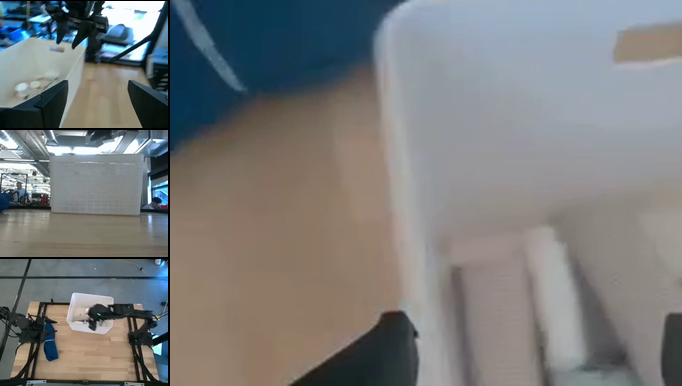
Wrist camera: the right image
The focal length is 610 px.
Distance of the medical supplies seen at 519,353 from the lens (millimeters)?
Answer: About 358 millimeters
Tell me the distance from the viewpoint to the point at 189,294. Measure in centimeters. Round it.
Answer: About 42 centimeters
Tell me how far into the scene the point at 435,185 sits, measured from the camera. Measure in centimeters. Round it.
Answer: About 35 centimeters
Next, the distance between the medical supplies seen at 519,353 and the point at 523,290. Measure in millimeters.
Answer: About 39 millimeters
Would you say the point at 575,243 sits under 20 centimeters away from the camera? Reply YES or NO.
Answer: NO
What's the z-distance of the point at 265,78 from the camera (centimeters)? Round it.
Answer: About 46 centimeters
